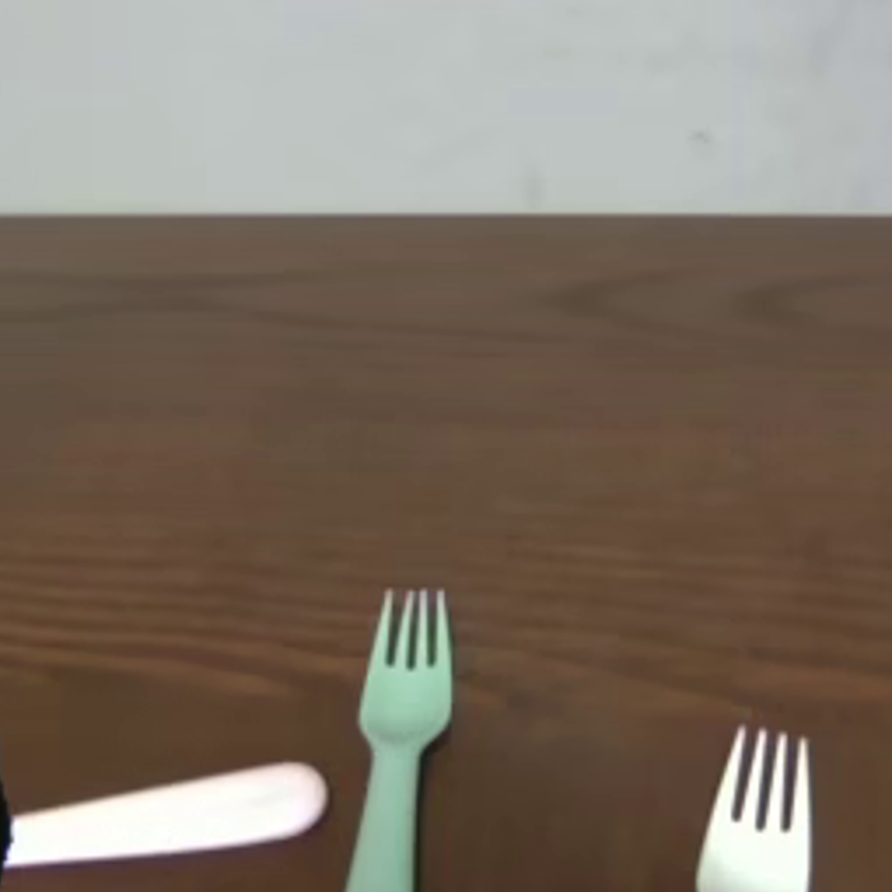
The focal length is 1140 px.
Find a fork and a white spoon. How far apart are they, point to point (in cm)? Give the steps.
Fork: pixel (753, 883), depth: about 26.9 cm
White spoon: pixel (246, 806), depth: about 29.1 cm
Offset across the image: about 12.6 cm
Depth offset = 29.1 - 26.9 = 2.2 cm
Total distance = sqrt(offset across the image^2 + depth offset^2) = sqrt(12.6^2 + 2.2^2) = 12.8 cm
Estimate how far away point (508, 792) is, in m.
0.298
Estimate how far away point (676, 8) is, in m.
0.556
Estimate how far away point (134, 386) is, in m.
0.482
